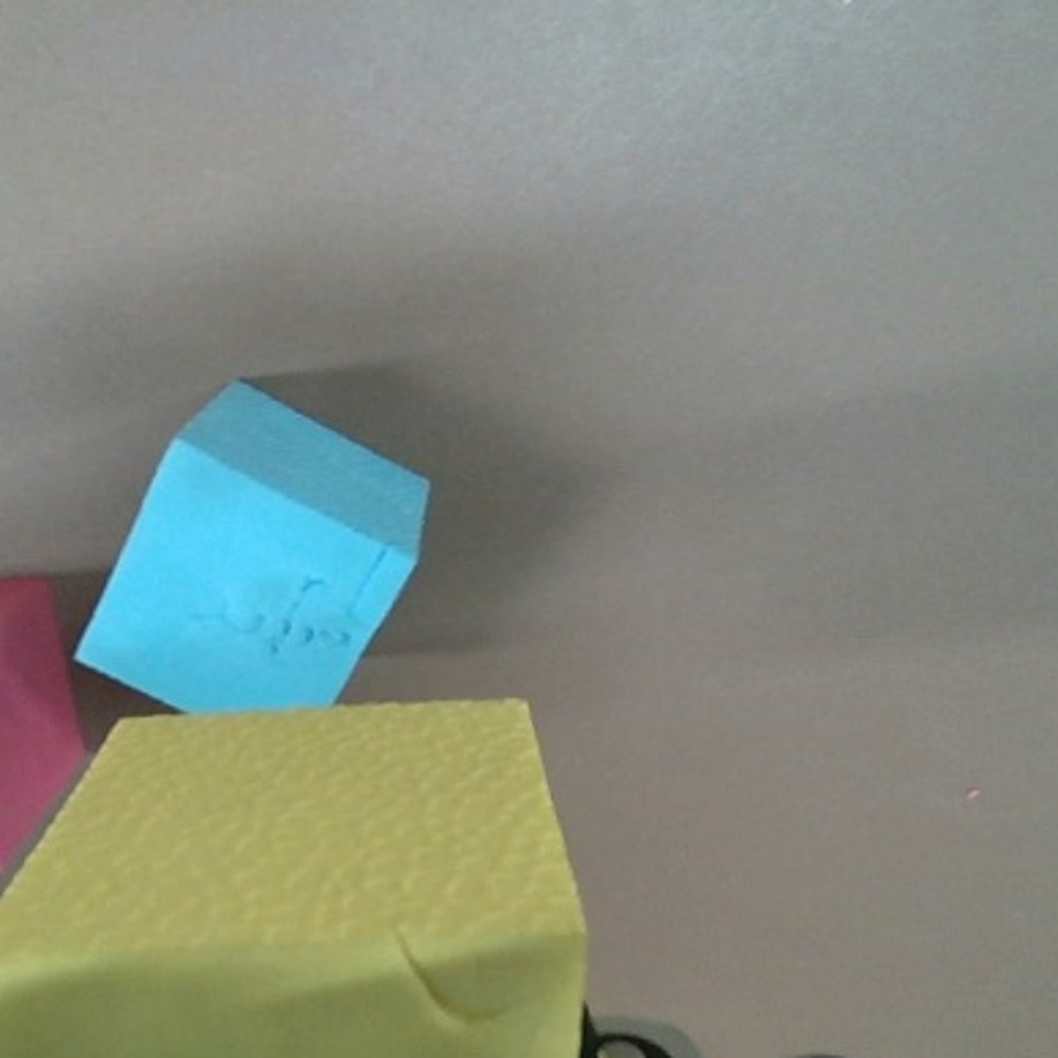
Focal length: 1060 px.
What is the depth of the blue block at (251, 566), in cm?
23.4
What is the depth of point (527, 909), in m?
0.102
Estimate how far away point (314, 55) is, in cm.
24.5
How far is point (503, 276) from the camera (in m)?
0.260
